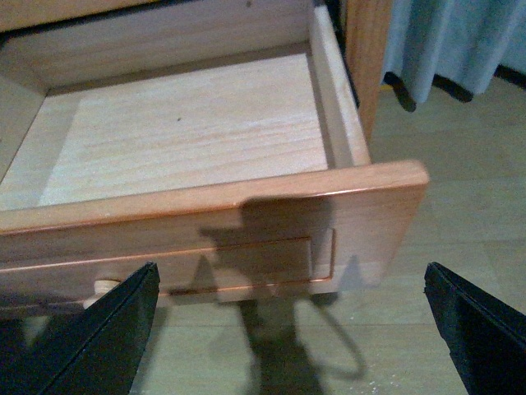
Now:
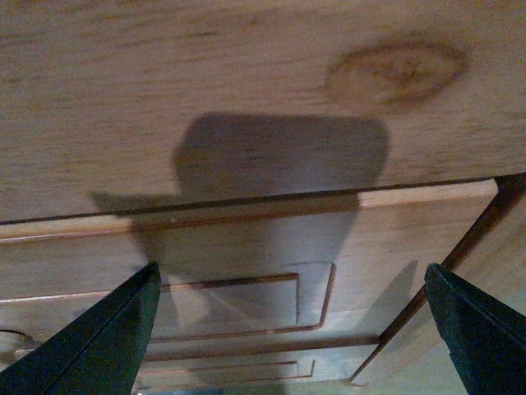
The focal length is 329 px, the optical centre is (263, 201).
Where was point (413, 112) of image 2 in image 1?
out of view
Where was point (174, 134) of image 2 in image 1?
out of view
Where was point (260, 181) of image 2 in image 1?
out of view
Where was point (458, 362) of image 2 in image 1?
on the gripper
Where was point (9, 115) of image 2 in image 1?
out of view
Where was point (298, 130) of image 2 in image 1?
out of view
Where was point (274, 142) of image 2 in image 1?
out of view
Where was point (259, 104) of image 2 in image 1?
out of view
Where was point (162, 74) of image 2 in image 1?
out of view
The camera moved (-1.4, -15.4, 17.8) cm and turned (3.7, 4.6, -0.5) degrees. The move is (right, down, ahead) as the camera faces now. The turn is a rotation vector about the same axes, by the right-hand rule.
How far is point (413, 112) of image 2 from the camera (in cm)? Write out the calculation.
In image 1: out of view, so can't triangulate
Depth by eye ≈ 6.3 cm
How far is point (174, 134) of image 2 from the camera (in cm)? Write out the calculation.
In image 1: out of view, so can't triangulate
Depth by eye ≈ 6.5 cm
